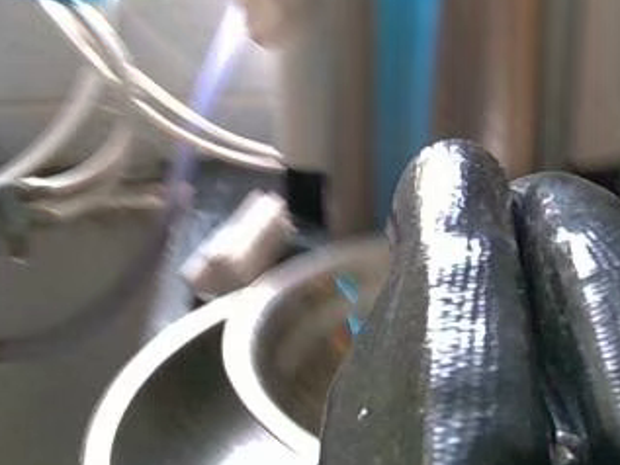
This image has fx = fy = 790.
Distance of the spot at pixel (460,264) from camera < 0.03m? Yes or no?
=> No
Is the spot at pixel (570,389) in excess of 0.05m from the lens? Yes or no?
=> Yes
How far into the scene is the spot at pixel (398,297), counting from the camera?
=> 0.067m
Out of the spot at pixel (208,297) and the spot at pixel (45,84), which is closer in?
=> The spot at pixel (208,297)
Estimate the distance from the camera to the spot at pixel (292,42).
=> 0.412m
